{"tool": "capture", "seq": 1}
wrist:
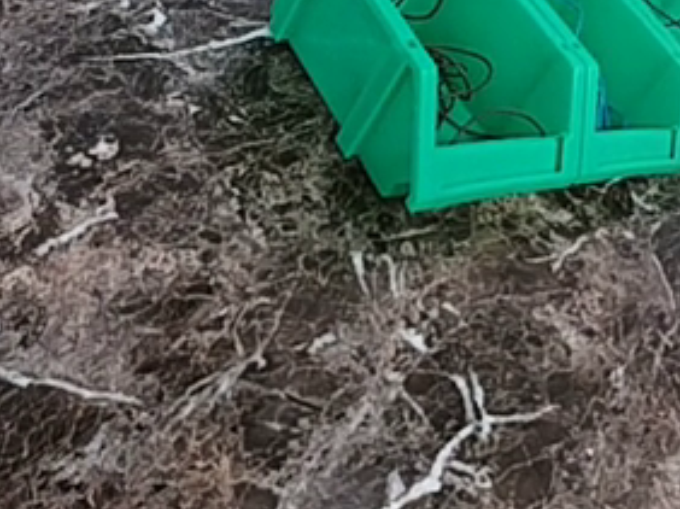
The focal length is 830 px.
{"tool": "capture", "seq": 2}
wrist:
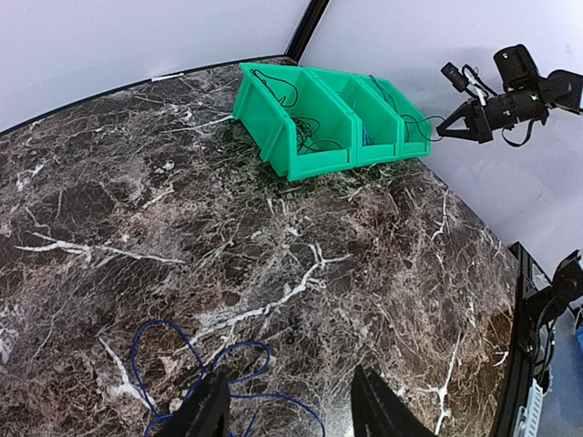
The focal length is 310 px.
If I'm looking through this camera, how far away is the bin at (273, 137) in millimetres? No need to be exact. 380 mm
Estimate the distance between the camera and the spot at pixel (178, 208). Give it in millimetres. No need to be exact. 316 mm
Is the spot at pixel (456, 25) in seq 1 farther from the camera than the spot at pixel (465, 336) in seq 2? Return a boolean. true
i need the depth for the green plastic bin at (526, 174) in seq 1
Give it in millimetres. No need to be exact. 421 mm
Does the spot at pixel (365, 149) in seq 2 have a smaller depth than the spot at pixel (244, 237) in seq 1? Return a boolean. false
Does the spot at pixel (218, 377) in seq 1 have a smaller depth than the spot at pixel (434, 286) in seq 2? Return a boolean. true
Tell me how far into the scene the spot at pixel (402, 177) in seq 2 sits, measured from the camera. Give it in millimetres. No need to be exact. 526 mm
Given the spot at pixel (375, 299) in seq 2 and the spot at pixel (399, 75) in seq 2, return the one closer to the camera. the spot at pixel (375, 299) in seq 2
